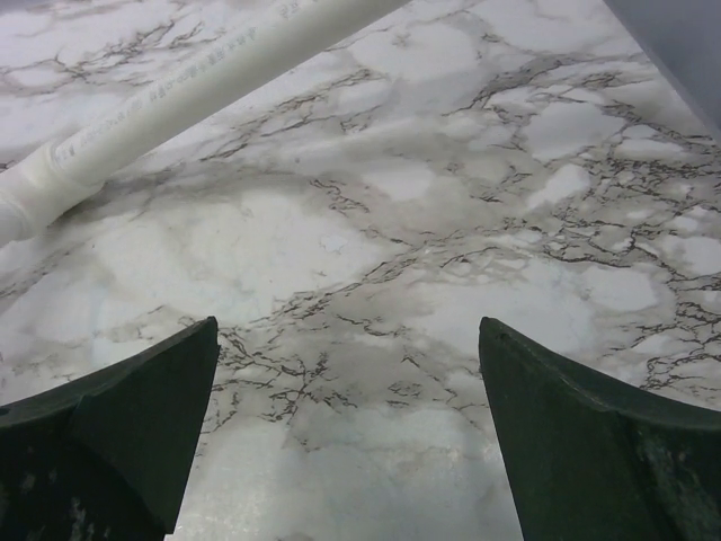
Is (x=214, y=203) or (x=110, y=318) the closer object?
(x=110, y=318)

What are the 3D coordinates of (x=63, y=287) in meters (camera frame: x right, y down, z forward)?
(-0.164, 0.008, 0.238)

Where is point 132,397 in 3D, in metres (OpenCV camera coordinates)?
(-0.051, 0.027, 0.096)

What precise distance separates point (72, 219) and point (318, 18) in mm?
188

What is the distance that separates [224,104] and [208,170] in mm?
63

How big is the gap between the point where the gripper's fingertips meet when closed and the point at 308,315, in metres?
0.07

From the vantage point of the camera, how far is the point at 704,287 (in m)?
0.20

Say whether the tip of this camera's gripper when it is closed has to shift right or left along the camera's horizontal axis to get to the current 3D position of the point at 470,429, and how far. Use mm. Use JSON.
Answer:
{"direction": "right", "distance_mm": 50}

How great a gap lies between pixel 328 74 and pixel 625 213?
204mm

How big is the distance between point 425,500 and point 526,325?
0.286 feet

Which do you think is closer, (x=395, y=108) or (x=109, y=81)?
(x=395, y=108)

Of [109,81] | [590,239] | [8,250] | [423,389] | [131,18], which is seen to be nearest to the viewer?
[423,389]

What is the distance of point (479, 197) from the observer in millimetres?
237

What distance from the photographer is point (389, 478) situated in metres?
0.18

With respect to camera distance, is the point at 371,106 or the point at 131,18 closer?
the point at 371,106

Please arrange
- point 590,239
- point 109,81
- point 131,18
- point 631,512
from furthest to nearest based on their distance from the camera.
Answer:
point 131,18 → point 109,81 → point 590,239 → point 631,512

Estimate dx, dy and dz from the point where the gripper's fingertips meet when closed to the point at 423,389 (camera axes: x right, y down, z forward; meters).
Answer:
(0.031, 0.031, 0.042)

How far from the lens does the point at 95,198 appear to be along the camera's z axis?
0.27m

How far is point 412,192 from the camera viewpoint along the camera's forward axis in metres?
0.24

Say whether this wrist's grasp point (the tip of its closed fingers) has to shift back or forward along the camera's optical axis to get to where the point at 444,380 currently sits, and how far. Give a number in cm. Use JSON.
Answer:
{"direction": "forward", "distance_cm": 4.3}

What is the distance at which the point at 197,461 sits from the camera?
18.7cm

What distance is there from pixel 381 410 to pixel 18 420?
13.9 centimetres

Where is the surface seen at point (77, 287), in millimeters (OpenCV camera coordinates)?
(-156, 8, 237)

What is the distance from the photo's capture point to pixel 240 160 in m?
0.27

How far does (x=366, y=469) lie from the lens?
0.18 metres

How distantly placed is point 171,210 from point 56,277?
72 millimetres

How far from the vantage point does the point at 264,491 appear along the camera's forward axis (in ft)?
0.58
